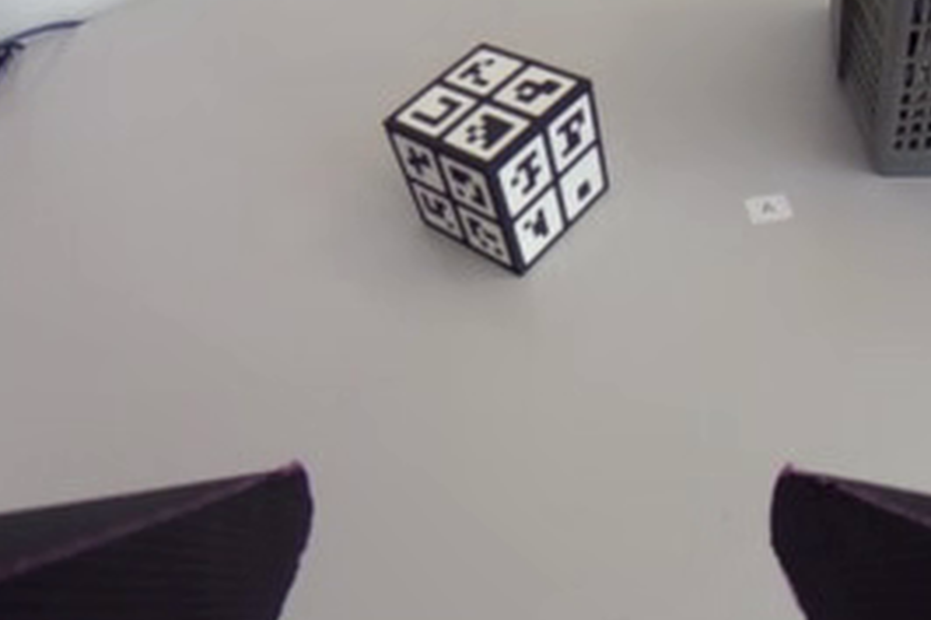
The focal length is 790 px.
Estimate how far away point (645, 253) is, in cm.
32.1
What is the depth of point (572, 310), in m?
0.31
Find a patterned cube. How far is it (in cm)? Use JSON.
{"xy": [498, 145], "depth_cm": 28.5}
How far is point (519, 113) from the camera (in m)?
0.29
